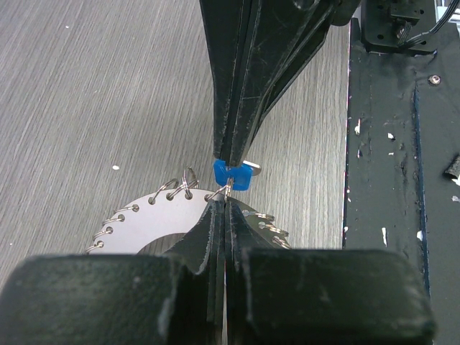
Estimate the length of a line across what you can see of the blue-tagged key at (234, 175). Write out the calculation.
Real span ≈ 2.0 cm
Edges: (214, 173), (251, 178)
Span in the image = √((251 − 214)² + (178 − 173)²) = 37 px
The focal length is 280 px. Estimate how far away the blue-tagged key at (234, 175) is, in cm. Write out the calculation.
Distance from the camera = focal length × real span ÷ span in the image = 280 × 2.0 ÷ 37 = 15.1 cm
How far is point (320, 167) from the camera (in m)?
0.235
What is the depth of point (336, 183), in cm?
23.0
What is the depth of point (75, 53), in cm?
27.9
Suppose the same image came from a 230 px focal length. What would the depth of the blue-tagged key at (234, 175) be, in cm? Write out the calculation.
Distance from the camera = focal length × real span ÷ span in the image = 230 × 2.0 ÷ 37 = 12.4 cm
